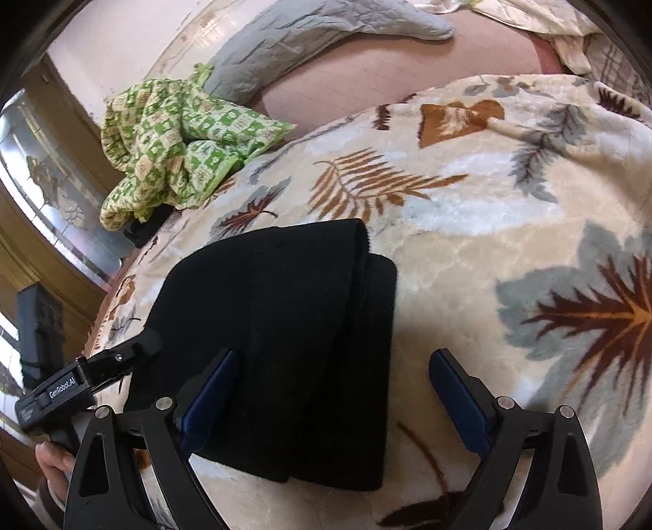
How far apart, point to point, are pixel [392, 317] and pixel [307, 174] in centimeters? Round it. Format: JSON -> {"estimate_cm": 25}
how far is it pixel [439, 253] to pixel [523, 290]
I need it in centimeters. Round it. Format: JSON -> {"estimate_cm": 6}
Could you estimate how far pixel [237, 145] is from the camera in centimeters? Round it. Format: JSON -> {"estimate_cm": 45}
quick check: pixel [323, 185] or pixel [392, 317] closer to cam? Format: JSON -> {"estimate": "pixel [392, 317]"}
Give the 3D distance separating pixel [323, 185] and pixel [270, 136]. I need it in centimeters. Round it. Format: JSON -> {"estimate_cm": 26}
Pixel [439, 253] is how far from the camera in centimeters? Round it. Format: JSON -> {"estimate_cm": 14}
